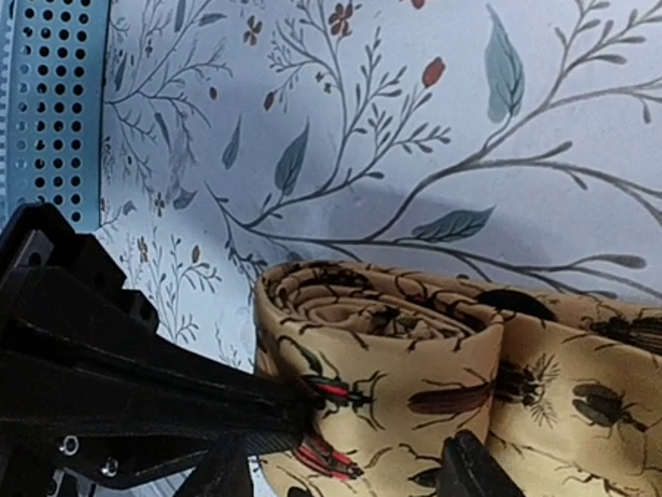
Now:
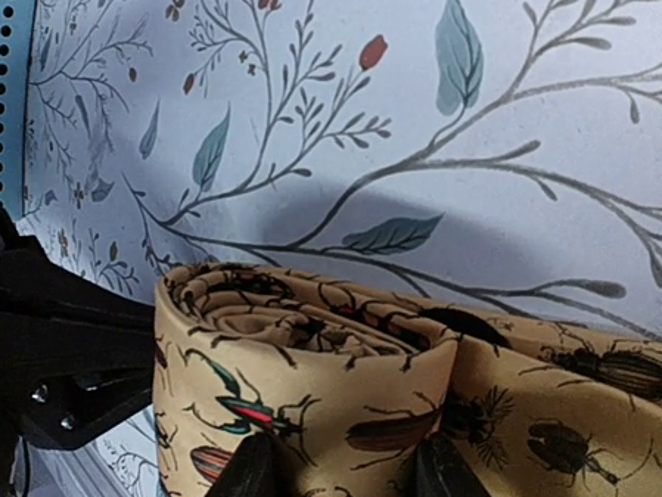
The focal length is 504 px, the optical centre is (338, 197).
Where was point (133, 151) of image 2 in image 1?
[216, 162]
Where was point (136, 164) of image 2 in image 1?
[219, 174]
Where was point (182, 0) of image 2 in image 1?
[258, 27]
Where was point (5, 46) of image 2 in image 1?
[80, 68]
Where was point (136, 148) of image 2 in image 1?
[219, 159]
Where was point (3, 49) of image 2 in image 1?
[78, 71]
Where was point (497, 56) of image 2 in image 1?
[535, 73]
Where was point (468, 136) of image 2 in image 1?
[514, 140]
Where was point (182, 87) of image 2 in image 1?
[262, 104]
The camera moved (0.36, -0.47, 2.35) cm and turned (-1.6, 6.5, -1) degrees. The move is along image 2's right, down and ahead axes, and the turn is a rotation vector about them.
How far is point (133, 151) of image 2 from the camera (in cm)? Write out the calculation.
In image 1: (216, 162)
Lens distortion: too large to triangulate
Estimated depth ≈ 20.6 cm
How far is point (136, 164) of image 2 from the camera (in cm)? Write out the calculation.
In image 1: (219, 174)
Lens distortion: too large to triangulate
Estimated depth ≈ 20.4 cm
